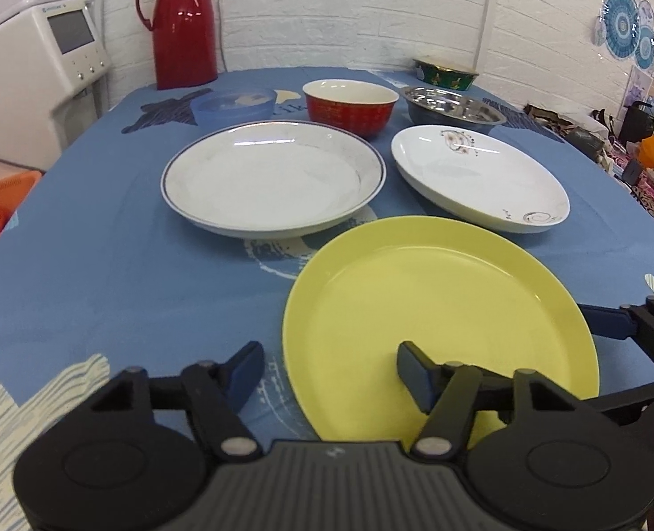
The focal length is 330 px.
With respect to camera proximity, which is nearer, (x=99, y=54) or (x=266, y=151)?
(x=266, y=151)

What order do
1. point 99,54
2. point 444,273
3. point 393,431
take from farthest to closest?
point 99,54 → point 444,273 → point 393,431

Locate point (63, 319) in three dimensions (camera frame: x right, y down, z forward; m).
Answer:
(-0.173, 0.035, 0.165)

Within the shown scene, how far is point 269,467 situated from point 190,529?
0.020m

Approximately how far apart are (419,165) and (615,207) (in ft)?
1.005

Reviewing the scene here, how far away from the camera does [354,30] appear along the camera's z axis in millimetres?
642

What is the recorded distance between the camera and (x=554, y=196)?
264mm

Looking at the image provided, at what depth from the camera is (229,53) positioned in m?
0.625

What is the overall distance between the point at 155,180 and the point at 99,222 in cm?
7.1

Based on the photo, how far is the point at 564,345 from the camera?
163mm

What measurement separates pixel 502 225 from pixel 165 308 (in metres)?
0.237

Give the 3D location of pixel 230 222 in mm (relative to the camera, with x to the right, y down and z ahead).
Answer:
(-70, -31, 232)

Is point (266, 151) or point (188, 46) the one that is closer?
point (266, 151)

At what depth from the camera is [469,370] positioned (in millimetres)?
96

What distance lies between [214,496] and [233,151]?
0.970 ft

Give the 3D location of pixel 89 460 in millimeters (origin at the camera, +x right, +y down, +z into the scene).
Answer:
(-48, 39, 45)

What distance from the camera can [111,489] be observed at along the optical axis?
40mm

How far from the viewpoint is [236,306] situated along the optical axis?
186 millimetres

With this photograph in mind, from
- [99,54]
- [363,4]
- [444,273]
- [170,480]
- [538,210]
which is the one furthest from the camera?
[363,4]

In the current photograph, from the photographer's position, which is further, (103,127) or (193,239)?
(103,127)

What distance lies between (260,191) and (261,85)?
0.388 m

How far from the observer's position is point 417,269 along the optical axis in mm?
211

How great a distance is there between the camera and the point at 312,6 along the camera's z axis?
1.915ft
